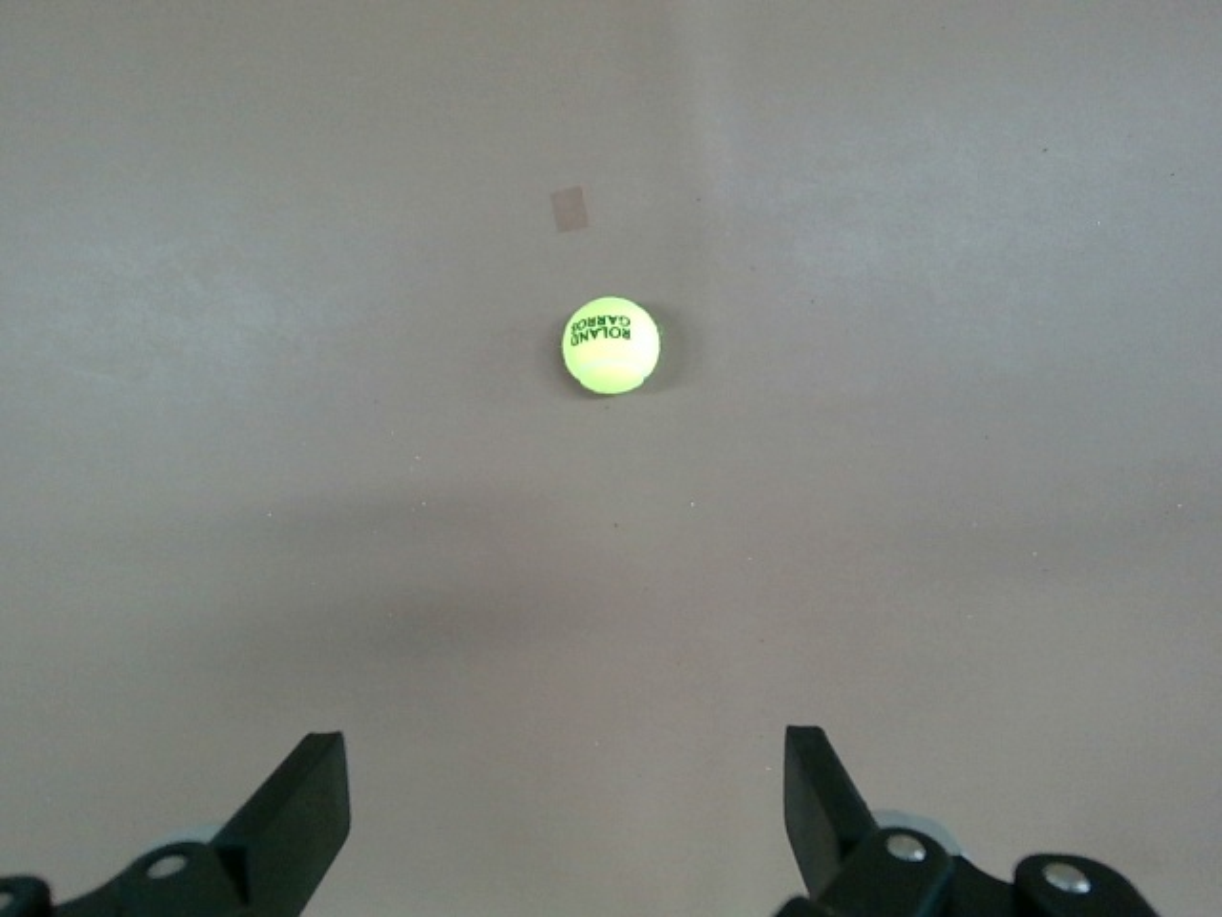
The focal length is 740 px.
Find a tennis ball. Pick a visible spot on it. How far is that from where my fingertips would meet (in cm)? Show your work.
Where the fingertips would meet: pixel (570, 746), depth ≈ 16.4 cm
Tennis ball: pixel (613, 342), depth ≈ 49.9 cm
Forward = object depth - fingertip depth = 49.9 - 16.4 = 33.5 cm
Right of the fingertips ≈ 0.8 cm
Down from the fingertips ≈ -14.6 cm
Total distance = sqrt(forward^2 + right^2 + down^2) = sqrt(33.5^2 + 0.8^2 + (-14.6)^2) = 36.6 cm
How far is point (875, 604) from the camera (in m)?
0.586
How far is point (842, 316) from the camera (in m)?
0.551
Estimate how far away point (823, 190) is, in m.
0.537
